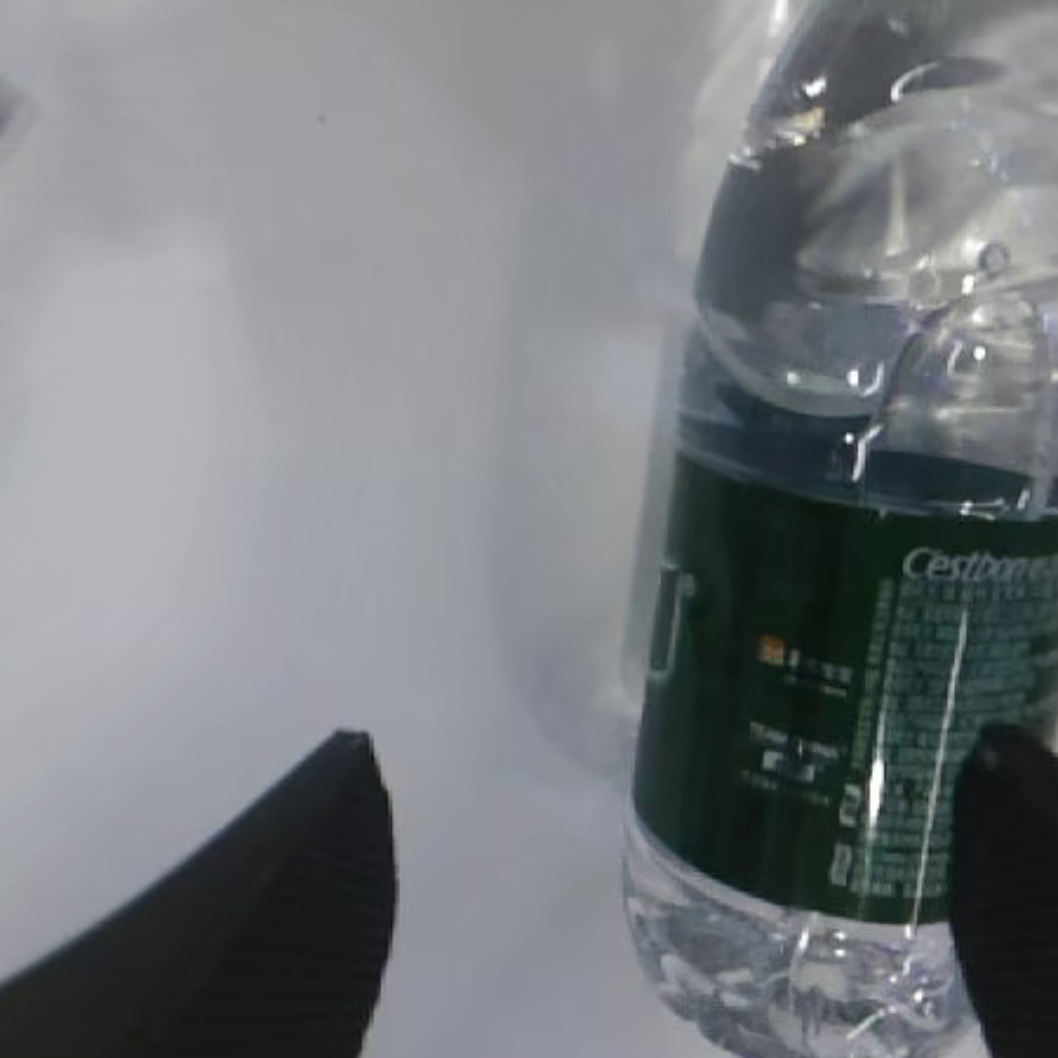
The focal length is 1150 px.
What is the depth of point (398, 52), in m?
0.169
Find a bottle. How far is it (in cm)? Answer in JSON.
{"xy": [901, 339], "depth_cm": 13.5}
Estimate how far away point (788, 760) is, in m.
0.141
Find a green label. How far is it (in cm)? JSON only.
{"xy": [840, 645], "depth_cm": 13.7}
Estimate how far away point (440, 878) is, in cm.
20.3
